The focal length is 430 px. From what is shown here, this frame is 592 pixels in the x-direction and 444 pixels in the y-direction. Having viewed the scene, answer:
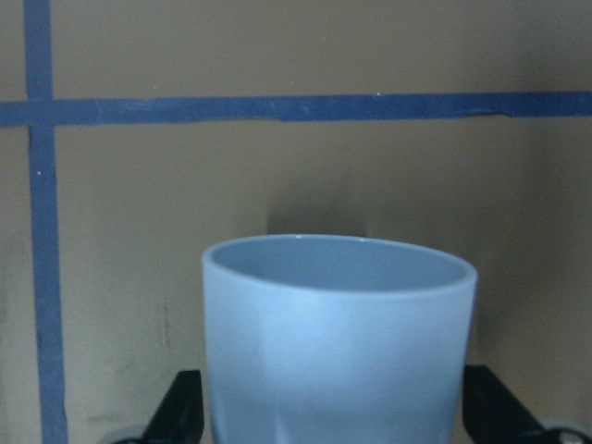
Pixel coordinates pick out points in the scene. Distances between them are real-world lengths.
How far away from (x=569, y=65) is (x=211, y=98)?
14.1 cm

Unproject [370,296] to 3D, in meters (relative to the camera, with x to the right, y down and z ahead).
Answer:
(0.018, 0.018, 0.105)

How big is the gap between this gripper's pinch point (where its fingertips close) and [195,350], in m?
0.05

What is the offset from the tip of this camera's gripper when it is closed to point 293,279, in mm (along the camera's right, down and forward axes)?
(-14, -37, -1)

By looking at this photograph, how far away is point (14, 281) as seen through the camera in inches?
6.51

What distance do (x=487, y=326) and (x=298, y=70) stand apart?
4.95 inches

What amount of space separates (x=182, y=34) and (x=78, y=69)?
4.2 cm

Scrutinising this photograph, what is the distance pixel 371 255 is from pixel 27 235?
0.13 metres

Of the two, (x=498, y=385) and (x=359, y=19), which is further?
(x=359, y=19)

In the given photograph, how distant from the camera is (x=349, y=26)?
0.17m

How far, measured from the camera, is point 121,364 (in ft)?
0.55

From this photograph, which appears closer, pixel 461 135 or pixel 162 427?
pixel 162 427

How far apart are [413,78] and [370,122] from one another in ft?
0.08

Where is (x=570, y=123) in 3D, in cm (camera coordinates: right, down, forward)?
(10.8, -4.0, 17.0)

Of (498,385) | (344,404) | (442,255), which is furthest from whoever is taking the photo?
(442,255)

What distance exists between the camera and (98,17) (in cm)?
16.4

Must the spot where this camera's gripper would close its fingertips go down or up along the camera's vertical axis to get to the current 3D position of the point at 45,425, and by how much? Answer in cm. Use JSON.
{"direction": "down", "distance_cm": 2.1}

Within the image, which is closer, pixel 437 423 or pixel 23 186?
pixel 437 423

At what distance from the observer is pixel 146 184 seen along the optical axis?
6.53 inches

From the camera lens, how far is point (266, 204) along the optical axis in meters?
0.17

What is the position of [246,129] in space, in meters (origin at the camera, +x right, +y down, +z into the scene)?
(-0.020, -0.037, 0.166)

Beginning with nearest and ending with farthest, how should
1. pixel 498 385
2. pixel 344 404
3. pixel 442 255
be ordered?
1. pixel 344 404
2. pixel 498 385
3. pixel 442 255

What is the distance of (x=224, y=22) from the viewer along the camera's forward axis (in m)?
0.17

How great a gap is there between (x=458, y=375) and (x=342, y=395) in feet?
0.15

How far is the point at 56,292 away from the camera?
0.17 m

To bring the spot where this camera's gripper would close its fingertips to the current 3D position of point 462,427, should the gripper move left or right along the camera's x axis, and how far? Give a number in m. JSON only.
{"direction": "right", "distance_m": 0.054}

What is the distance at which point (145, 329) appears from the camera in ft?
0.55
